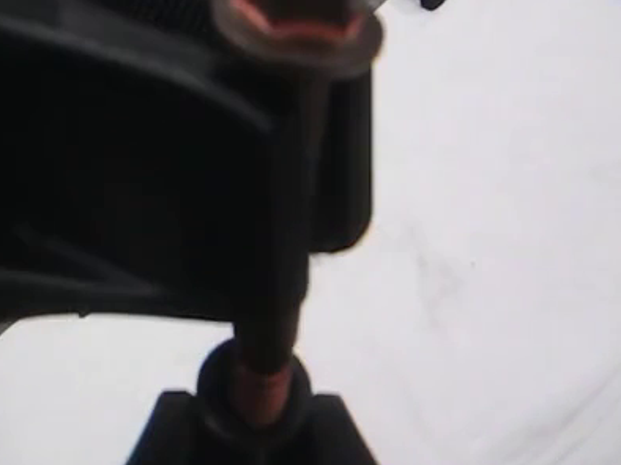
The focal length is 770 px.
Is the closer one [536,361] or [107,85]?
[107,85]

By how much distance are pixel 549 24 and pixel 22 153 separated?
17.85 inches

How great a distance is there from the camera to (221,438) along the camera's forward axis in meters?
0.10

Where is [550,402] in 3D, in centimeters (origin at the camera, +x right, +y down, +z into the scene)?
(10.1, 7.2, 34.0)

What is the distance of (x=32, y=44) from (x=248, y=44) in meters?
0.02

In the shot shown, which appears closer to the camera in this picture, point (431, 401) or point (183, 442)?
point (183, 442)

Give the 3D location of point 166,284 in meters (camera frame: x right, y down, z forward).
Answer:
(-0.016, 0.006, 0.086)

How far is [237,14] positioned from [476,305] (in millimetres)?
341

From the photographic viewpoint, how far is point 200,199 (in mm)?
77

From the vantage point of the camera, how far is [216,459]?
9.7 cm

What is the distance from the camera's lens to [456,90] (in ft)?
1.62

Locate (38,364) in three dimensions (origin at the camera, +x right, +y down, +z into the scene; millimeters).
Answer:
(-190, 92, 537)

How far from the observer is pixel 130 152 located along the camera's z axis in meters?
0.08

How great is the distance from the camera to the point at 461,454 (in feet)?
1.15

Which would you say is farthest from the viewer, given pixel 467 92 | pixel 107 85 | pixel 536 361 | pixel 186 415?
pixel 467 92

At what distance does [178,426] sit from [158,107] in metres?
0.04

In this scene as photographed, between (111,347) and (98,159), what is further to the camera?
(111,347)

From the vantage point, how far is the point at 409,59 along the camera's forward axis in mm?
538

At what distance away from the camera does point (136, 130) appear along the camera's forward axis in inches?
2.98

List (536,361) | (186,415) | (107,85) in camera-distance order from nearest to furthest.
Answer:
(107,85), (186,415), (536,361)

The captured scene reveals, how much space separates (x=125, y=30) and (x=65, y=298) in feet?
0.11

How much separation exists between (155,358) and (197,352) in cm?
3.3

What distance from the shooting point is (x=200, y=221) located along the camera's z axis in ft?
0.26
